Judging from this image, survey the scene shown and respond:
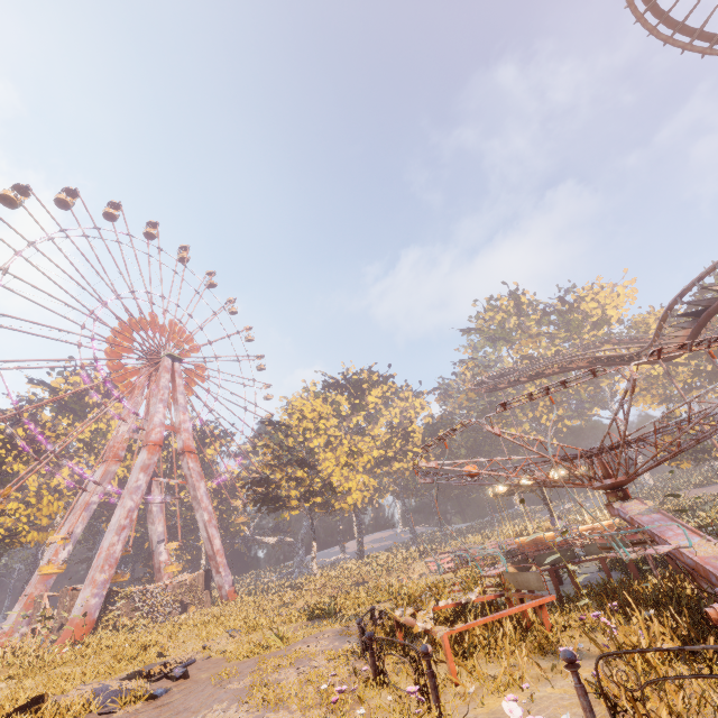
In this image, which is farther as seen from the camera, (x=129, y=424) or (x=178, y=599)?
(x=129, y=424)

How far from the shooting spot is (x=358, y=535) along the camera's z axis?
52.0 metres

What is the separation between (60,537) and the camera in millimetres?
28469

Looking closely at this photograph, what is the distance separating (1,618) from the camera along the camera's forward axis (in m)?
71.1

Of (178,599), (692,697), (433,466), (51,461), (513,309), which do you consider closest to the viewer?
(692,697)

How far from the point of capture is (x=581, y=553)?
1280cm

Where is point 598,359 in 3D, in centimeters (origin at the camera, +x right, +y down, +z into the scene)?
(1784, 4, 2673)

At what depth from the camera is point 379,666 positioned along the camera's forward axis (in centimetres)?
668

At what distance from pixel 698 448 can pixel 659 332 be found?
759 inches

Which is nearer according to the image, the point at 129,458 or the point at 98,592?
the point at 98,592

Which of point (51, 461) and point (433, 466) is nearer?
point (433, 466)

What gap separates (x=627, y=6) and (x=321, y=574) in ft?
154

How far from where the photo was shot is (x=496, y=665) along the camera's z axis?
19.2ft

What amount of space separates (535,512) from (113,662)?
252 feet

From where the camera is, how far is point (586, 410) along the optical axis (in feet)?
221

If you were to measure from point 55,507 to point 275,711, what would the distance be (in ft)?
137

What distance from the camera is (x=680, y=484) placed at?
44812 mm

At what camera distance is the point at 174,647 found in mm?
16547

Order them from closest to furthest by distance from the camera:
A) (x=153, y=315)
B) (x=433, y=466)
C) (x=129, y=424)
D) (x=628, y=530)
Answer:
1. (x=628, y=530)
2. (x=433, y=466)
3. (x=129, y=424)
4. (x=153, y=315)

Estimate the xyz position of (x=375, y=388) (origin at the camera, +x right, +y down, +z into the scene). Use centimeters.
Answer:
(273, 499, 6031)

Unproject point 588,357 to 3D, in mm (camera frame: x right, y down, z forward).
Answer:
(16466, -121, 25766)

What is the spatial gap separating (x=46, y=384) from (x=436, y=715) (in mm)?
73446

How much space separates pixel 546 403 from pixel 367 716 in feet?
207
